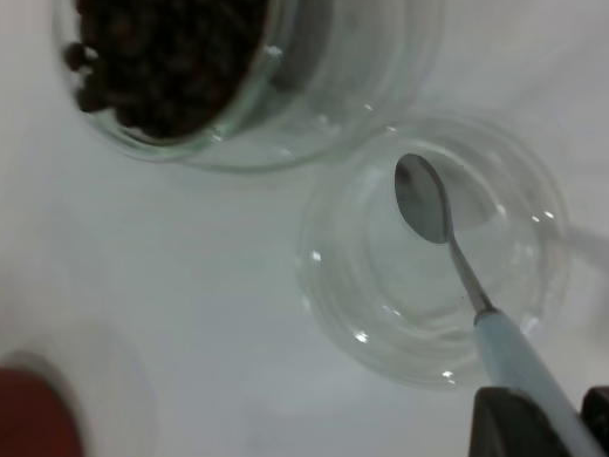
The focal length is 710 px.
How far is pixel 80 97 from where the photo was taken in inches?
8.52

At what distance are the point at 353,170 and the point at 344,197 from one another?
1.0 centimetres

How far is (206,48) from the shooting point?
200 mm

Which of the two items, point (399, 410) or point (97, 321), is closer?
point (399, 410)

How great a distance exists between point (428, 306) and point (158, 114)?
0.109 meters

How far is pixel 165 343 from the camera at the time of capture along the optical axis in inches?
12.10

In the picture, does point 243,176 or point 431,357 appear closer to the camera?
point 431,357

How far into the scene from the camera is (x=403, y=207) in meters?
0.244

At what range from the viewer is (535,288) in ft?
0.735

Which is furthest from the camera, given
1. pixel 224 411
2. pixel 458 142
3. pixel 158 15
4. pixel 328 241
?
pixel 224 411

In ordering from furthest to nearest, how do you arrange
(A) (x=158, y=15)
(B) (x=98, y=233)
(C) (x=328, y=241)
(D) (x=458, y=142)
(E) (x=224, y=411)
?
(B) (x=98, y=233) → (E) (x=224, y=411) → (C) (x=328, y=241) → (D) (x=458, y=142) → (A) (x=158, y=15)

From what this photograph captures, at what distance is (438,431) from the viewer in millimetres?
244

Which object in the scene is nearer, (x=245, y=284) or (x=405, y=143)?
(x=405, y=143)

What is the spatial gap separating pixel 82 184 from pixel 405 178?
0.528 feet

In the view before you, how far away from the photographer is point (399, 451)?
25.2cm

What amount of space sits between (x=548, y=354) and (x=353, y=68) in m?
0.114

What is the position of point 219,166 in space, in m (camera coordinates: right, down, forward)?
(-0.034, -0.025, 0.285)

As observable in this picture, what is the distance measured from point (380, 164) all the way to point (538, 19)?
0.216ft

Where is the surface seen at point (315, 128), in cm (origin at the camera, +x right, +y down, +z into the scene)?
(0.4, -3.7, 26.1)

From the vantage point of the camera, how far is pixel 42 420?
32.4cm

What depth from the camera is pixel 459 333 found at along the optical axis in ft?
0.780

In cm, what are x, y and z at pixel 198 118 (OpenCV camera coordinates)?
(-3.0, -3.1, 19.8)

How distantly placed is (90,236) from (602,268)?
0.218 metres
